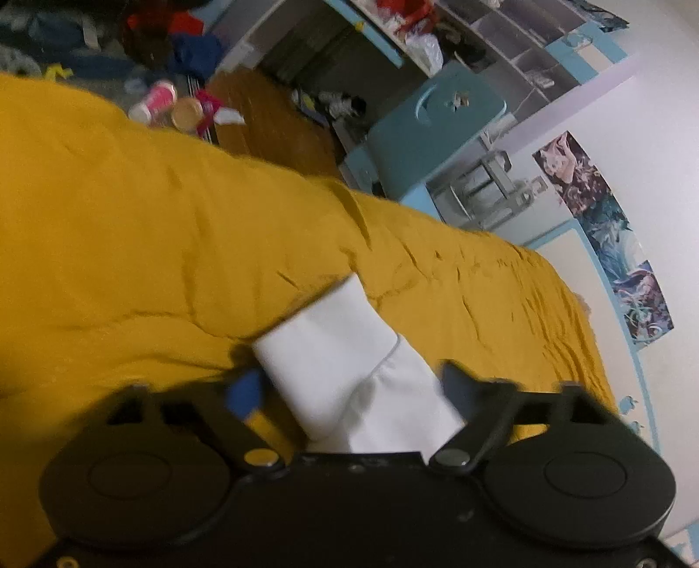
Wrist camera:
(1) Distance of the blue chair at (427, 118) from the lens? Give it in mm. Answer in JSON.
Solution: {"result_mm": 740}
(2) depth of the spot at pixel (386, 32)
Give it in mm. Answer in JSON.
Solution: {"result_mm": 1069}
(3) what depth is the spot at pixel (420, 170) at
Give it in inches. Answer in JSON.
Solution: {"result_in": 28.8}
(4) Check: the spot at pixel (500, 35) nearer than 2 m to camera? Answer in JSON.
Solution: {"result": true}
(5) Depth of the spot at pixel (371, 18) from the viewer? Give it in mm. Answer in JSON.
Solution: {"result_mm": 1001}
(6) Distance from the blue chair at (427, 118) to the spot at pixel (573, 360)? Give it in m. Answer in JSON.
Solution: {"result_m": 0.942}
